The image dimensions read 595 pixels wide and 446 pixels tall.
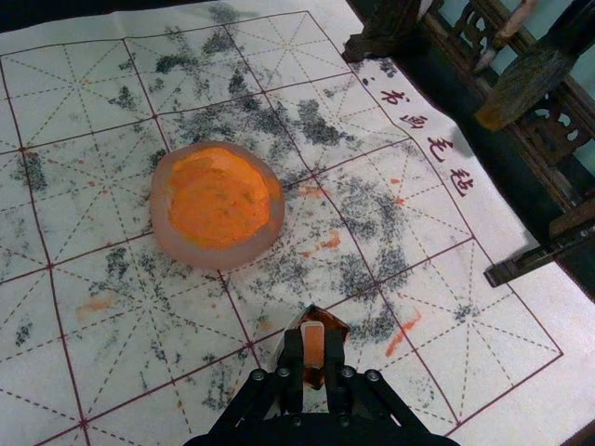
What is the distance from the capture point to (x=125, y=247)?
0.25 meters

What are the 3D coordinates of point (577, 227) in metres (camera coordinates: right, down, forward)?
(0.188, 0.003, 0.241)

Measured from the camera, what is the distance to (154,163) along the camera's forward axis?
28.1 cm

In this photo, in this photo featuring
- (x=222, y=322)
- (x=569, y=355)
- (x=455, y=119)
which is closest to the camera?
(x=222, y=322)

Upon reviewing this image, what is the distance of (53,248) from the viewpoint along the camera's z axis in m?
0.24

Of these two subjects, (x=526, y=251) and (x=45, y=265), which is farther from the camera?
(x=526, y=251)

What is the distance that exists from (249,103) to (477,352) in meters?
0.27

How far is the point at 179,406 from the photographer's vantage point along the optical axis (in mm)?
208

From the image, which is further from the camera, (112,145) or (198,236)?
(112,145)

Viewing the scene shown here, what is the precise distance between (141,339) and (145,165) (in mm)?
130

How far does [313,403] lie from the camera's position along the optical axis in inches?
8.58

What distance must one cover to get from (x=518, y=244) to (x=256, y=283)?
0.21 meters

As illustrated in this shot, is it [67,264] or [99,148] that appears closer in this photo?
[67,264]

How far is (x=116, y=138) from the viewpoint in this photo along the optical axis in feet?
0.94

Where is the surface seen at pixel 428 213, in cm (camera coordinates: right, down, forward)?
(10.6, -0.8, 29.2)

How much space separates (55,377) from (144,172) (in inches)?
5.75

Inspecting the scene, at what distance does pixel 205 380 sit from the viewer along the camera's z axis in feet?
0.71

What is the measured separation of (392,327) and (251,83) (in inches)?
9.55

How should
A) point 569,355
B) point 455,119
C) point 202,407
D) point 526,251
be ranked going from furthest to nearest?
point 455,119
point 526,251
point 569,355
point 202,407

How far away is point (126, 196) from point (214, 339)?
122mm

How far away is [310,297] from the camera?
0.25m

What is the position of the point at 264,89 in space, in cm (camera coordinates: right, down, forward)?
(-2.8, -12.2, 33.4)

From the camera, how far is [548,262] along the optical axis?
262 mm
